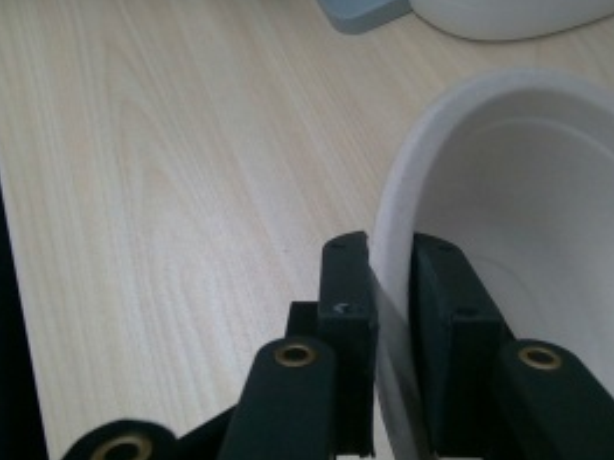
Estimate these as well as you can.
What's the distance from my viewpoint to the spot at pixel x=351, y=12? Answer: 0.226 m
How far is the spot at pixel x=398, y=103 from me, looking through this camera? Answer: 0.213 m
Can you tell how far the spot at pixel x=337, y=26 is from the camera? Answer: 0.233 m
Estimate how far from the lens the spot at pixel x=241, y=346 is. Answer: 0.187 m
What is the distance between the camera and the spot at pixel x=40, y=281? Answer: 0.216 m
Checking: how far is the spot at pixel x=573, y=92 from my camera right now? Answer: 0.122 m
Depth of the spot at pixel x=82, y=225 from the viewer? Answer: 0.222 m
